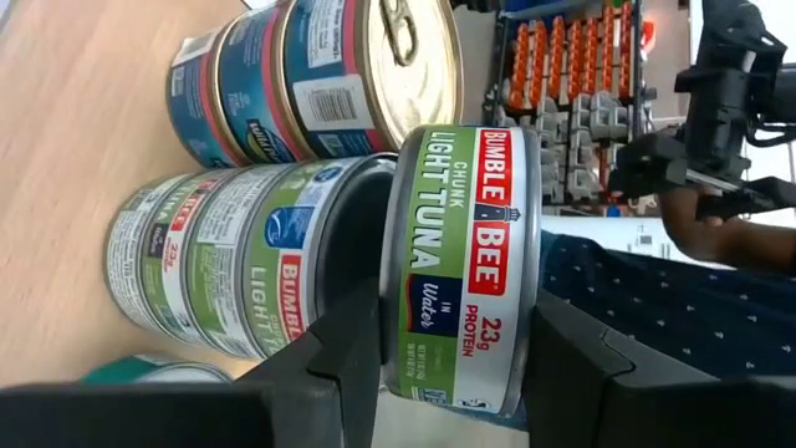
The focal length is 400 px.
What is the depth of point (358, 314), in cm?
8.0
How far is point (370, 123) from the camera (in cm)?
14.5
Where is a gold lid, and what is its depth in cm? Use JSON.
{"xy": [416, 88], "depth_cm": 16.4}
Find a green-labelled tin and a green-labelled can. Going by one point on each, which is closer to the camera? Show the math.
Green-labelled tin: pixel (214, 263), depth ≈ 13.4 cm
Green-labelled can: pixel (460, 256), depth ≈ 8.6 cm
Compare the depths: 8.6 < 13.4
Closer to the camera: green-labelled can
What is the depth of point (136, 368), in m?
0.169
